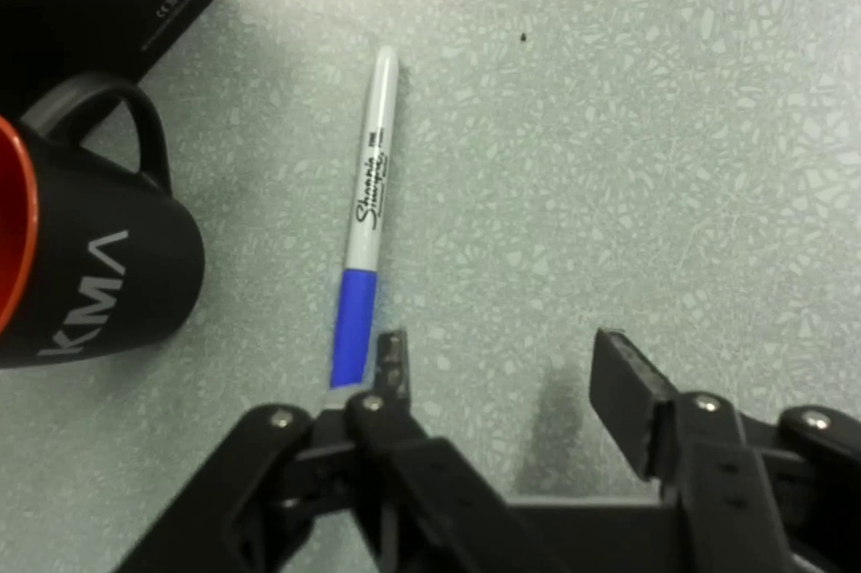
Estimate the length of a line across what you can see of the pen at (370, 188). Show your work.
Physical span: about 13.0 cm
Endpoints: (346, 388), (388, 47)
Span in pixels = sqrt((388 - 346)^2 + (388 - 47)^2) = 344 px
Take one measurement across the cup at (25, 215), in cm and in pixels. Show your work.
Physical span: about 8.4 cm
Endpoints: (1, 115), (61, 362)
Span in pixels = sqrt((61 - 1)^2 + (362 - 115)^2) = 254 px
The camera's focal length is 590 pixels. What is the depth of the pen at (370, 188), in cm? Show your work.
Distance = focal length * physical span / span in pixels = 590 * 13.0 / 344 = 22.3 cm
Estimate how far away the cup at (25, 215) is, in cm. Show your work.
Distance = focal length * physical span / span in pixels = 590 * 8.4 / 254 = 19.5 cm
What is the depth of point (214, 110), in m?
0.27
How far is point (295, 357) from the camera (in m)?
0.23
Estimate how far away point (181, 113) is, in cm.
27.3
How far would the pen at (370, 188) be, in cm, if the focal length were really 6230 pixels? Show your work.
Distance = focal length * physical span / span in pixels = 6230 * 13.0 / 344 = 235.4 cm
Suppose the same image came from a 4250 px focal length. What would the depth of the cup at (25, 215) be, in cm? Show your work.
Distance = focal length * physical span / span in pixels = 4250 * 8.4 / 254 = 140.6 cm
